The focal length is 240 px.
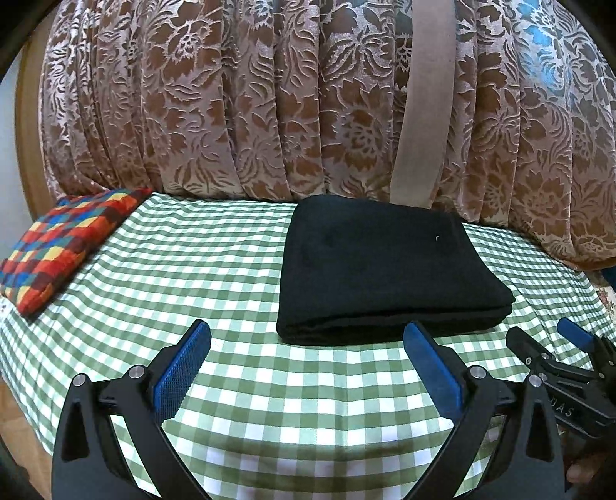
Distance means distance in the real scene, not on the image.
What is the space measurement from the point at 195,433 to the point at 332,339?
0.17 m

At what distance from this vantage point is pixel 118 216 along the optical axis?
1.289 feet

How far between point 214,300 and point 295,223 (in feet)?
0.51

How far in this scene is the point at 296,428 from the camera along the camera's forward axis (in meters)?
0.16

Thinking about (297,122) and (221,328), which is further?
(297,122)

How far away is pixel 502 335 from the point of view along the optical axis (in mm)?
235

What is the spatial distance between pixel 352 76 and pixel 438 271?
1.141 feet

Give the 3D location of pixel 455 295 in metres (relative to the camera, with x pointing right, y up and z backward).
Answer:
(0.166, -0.044, -0.228)

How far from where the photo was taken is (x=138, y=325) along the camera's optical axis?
24.1 centimetres

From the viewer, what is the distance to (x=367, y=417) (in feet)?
0.56

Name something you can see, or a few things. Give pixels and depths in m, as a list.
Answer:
- floral curtain (270, 115): 0.385 m
- green checked tablecloth (185, 269): 0.330 m

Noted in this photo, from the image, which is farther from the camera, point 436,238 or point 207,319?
point 436,238

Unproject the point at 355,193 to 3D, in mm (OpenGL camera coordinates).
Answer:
(107, 143, -515)

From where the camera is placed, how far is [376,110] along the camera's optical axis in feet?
1.20

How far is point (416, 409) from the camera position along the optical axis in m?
0.17

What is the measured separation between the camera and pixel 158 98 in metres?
0.34

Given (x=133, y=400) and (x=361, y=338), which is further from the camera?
(x=361, y=338)

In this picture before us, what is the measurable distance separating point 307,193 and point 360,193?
0.398 feet
